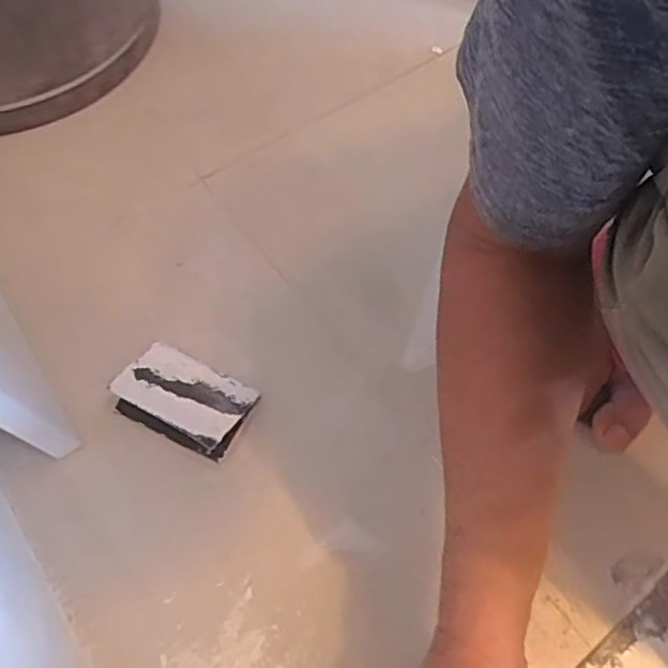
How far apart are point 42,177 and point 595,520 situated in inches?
20.36

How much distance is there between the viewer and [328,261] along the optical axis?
574 mm

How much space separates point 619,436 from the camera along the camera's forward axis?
1.609 feet

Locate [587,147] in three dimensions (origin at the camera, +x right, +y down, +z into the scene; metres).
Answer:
(0.102, -0.075, 0.263)

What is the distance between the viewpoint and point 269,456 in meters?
0.481

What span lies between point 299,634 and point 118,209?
0.370 meters

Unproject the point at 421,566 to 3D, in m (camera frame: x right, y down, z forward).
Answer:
(0.059, 0.157, 0.444)

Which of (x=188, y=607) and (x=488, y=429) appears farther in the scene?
(x=188, y=607)

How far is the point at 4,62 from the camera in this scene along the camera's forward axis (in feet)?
1.771

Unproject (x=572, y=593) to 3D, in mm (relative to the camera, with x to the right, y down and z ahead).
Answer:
(162, 177, 447)

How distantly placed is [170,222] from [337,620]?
1.142ft

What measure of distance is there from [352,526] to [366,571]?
0.104 ft

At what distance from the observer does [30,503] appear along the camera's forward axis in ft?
1.476

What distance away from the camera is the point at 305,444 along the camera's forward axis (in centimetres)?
48.6

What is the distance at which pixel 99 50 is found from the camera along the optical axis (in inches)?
23.18

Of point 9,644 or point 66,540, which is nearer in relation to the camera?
point 9,644

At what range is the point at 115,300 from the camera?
0.524m

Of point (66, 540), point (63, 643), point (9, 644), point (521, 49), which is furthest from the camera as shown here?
point (66, 540)

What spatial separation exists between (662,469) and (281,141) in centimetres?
42.7

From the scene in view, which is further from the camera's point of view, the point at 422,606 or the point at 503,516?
the point at 422,606

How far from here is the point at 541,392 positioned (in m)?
0.350

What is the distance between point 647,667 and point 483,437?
0.215 meters

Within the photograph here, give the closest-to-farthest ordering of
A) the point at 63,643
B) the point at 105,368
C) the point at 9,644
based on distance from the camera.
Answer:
1. the point at 9,644
2. the point at 63,643
3. the point at 105,368
